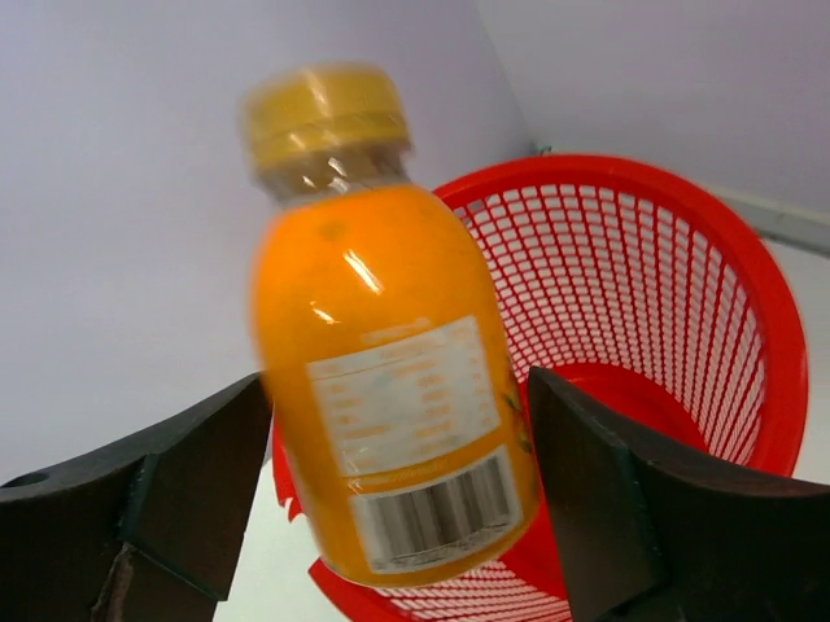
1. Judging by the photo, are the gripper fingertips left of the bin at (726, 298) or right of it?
left
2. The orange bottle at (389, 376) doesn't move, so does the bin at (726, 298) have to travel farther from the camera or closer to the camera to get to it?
closer
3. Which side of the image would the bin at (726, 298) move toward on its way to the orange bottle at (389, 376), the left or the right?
left
